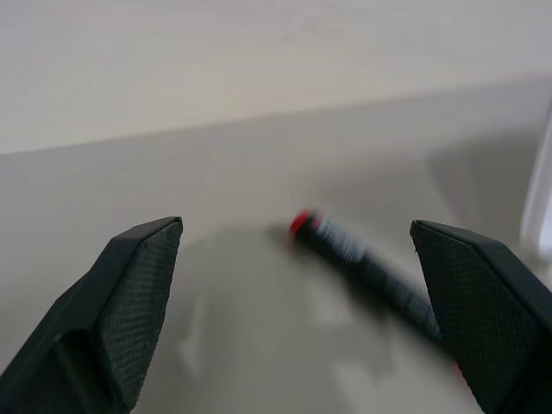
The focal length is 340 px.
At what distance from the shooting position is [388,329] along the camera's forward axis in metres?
0.143

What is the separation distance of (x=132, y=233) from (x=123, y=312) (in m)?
0.023

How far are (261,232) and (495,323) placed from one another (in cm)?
11.2

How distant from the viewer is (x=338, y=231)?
16.4 centimetres

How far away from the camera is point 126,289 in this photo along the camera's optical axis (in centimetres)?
6.5

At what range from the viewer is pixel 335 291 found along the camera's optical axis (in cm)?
15.2

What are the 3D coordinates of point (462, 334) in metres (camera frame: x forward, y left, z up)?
(0.075, -0.042, -0.028)

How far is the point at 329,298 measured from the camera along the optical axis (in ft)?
0.492

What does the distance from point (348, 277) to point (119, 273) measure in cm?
11.1

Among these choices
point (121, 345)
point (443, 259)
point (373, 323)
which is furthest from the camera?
point (373, 323)

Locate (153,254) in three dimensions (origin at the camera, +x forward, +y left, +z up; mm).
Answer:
(79, 29, -11)

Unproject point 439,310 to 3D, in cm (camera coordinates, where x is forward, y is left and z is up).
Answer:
(8.6, -4.2, -2.6)

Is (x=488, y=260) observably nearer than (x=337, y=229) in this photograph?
Yes

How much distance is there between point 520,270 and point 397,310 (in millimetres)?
86

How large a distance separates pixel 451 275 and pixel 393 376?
0.067 metres

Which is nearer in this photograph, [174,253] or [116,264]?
[116,264]

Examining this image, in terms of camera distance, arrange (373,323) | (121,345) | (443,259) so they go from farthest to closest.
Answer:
(373,323) → (443,259) → (121,345)

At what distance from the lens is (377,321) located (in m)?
0.145

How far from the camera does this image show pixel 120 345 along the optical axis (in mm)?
63

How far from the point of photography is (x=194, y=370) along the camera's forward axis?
0.376ft

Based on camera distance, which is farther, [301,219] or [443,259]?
[301,219]

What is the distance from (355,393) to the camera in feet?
0.402
